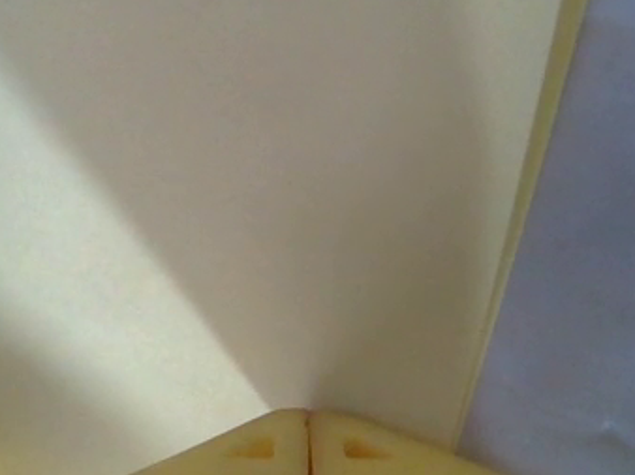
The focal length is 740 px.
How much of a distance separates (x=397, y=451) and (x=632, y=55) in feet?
0.15

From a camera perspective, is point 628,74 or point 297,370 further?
point 297,370

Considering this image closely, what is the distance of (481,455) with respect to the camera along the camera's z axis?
0.271 feet

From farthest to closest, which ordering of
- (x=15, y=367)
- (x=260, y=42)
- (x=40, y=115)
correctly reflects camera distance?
(x=15, y=367), (x=40, y=115), (x=260, y=42)

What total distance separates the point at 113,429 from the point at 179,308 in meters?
0.03

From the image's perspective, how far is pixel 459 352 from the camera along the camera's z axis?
8.1cm

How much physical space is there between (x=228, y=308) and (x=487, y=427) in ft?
0.12

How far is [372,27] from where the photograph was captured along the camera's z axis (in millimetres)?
77

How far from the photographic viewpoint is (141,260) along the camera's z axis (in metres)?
0.11

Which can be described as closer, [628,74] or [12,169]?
[628,74]

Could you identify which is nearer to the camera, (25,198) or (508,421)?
(508,421)

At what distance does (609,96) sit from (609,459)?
35 mm

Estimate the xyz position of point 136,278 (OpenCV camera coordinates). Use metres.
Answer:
(-0.027, 0.006, 0.112)

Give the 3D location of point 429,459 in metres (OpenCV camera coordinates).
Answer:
(0.011, 0.023, 0.079)

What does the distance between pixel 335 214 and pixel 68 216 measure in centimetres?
5.3

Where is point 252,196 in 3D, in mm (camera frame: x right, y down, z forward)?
(-8, -5, 93)

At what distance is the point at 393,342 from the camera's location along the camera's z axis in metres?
0.09

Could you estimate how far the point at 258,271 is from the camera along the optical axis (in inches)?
3.78

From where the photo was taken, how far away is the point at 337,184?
0.280ft

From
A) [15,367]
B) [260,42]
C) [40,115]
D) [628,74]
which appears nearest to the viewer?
[628,74]

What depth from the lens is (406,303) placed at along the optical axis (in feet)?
0.27

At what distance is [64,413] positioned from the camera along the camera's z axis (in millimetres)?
133

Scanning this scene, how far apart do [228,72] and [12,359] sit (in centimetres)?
8.1
